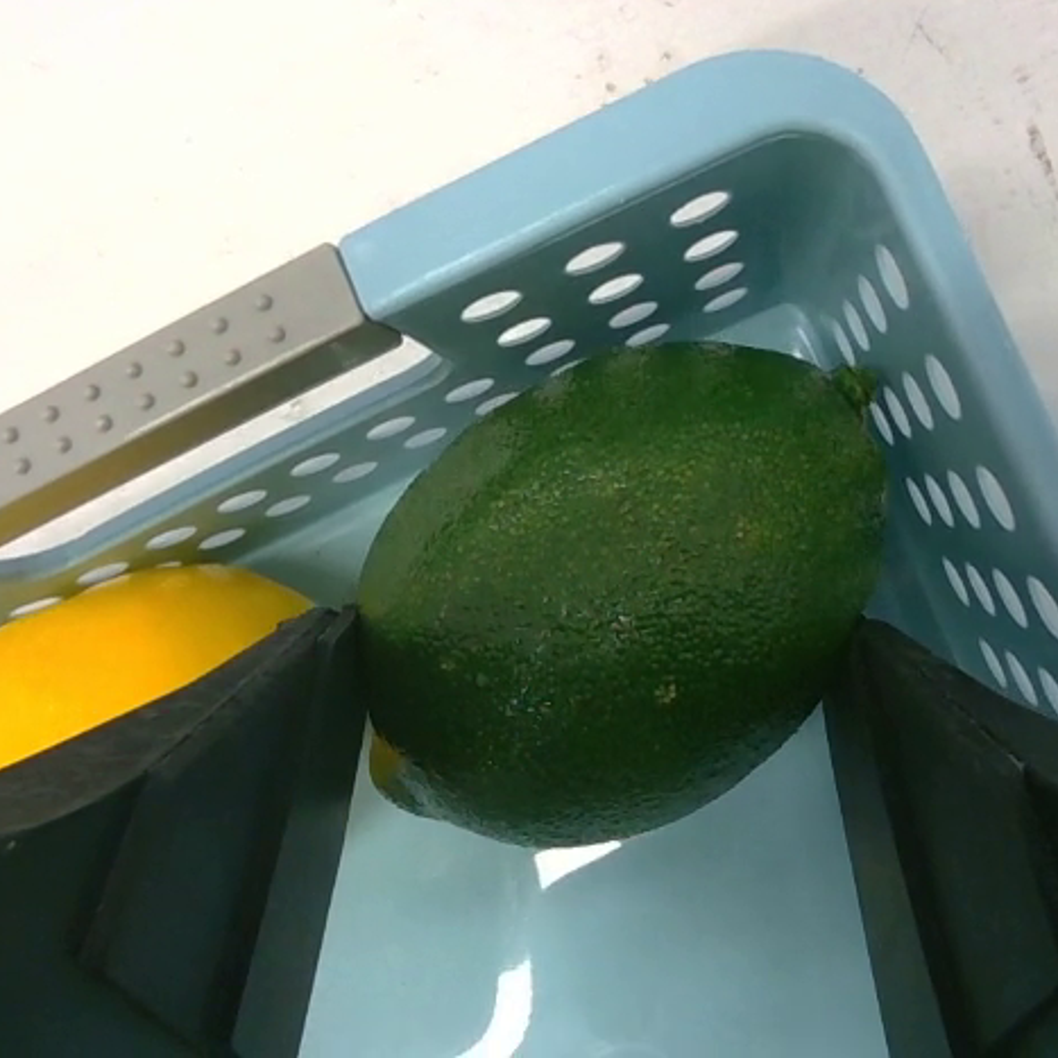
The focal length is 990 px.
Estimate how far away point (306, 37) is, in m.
0.205
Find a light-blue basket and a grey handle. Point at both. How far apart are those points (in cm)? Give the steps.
Light-blue basket: pixel (726, 214), depth ≈ 13.1 cm
Grey handle: pixel (286, 331), depth ≈ 11.8 cm
Gap in the image plane ≈ 5.7 cm
Depth gap = 13.1 - 11.8 = 1.3 cm
Straight-line distance = √(gap in the image plane² + depth gap²) = √(5.7² + 1.3²) = 5.8 cm
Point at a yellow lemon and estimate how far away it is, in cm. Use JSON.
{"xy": [112, 649], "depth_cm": 15.2}
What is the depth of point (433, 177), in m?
0.201
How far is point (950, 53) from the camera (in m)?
0.186
